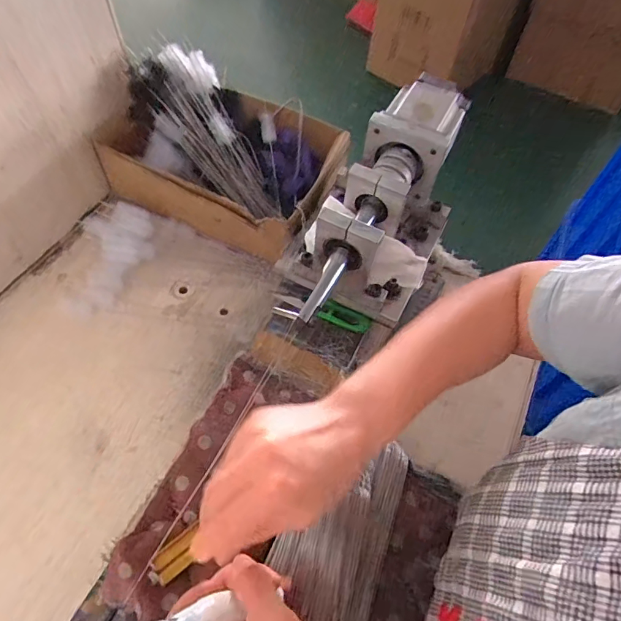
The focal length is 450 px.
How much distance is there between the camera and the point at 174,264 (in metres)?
0.571

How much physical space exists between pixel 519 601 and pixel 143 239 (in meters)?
0.520

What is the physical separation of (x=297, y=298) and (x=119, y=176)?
0.296 meters

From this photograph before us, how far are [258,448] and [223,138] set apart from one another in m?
0.457

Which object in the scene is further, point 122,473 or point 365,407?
point 122,473

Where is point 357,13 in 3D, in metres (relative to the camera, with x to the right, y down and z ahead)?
(0.234, -1.485, 2.232)

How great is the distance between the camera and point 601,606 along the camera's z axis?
197mm

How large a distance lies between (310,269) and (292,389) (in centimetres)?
12.7

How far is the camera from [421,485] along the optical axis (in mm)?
447

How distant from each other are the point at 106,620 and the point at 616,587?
26.3 cm

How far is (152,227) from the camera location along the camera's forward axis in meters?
0.570

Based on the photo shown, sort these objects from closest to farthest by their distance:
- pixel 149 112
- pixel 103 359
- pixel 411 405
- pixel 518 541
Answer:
pixel 518 541 < pixel 411 405 < pixel 103 359 < pixel 149 112

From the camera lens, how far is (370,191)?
44.3 cm

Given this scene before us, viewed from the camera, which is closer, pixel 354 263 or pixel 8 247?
pixel 354 263

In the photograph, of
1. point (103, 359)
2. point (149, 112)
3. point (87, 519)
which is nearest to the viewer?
point (87, 519)

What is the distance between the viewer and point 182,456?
39.5cm

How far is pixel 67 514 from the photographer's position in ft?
1.408

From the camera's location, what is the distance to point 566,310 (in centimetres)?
29.7

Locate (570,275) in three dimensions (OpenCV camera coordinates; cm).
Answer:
(18.1, -2.4, 31.2)

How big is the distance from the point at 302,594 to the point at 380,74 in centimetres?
239.1

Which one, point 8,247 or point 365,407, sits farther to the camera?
point 8,247

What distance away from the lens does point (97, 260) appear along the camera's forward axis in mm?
564

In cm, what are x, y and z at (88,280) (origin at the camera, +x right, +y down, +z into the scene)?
(-27.7, -3.8, 55.7)
